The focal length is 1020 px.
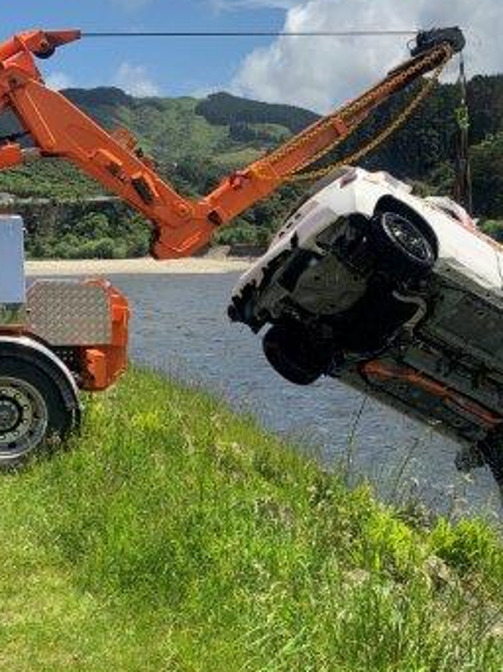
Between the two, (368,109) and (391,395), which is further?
(368,109)

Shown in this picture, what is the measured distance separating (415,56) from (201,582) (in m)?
7.20

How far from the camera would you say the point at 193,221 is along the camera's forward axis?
1091 cm

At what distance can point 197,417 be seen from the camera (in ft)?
42.1

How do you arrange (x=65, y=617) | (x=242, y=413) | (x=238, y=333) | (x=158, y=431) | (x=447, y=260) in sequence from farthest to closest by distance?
(x=238, y=333)
(x=242, y=413)
(x=158, y=431)
(x=447, y=260)
(x=65, y=617)

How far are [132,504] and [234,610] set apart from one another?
6.01 ft

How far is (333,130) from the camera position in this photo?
1174cm

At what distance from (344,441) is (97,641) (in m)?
10.0

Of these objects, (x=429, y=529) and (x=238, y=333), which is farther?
(x=238, y=333)

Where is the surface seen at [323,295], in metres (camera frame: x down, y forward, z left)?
(-0.33, 8.52, -0.61)

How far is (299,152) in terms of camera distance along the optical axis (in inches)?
456

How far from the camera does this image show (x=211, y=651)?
16.7 feet

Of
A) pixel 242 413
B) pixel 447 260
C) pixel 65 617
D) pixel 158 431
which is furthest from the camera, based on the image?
pixel 242 413

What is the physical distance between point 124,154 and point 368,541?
209 inches

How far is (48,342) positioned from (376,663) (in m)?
5.61

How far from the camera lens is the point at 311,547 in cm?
660

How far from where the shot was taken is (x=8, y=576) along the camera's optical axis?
6247 mm

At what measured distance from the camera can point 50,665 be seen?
507 cm

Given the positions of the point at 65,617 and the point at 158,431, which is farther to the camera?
the point at 158,431

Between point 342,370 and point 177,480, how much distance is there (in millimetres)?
1992

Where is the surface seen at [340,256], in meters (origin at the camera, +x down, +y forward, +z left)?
(-0.62, 7.98, -0.71)

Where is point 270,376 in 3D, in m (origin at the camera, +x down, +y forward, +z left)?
(0.91, 22.65, -0.43)

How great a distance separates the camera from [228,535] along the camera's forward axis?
6.48 m
